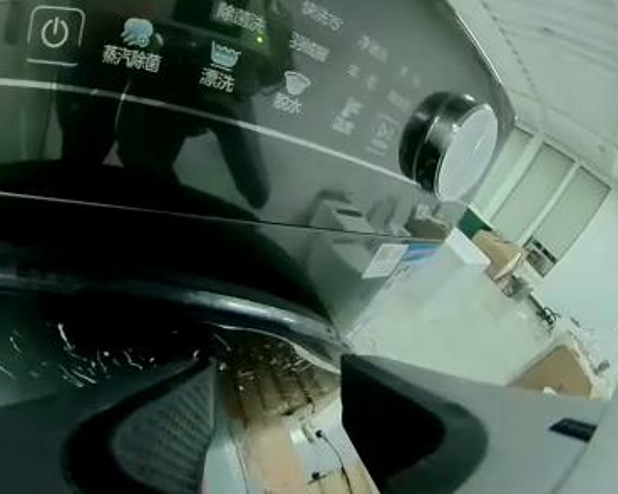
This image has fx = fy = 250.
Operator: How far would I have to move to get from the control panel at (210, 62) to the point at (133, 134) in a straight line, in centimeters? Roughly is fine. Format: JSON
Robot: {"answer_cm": 4}
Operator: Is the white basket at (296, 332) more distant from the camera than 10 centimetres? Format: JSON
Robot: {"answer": null}
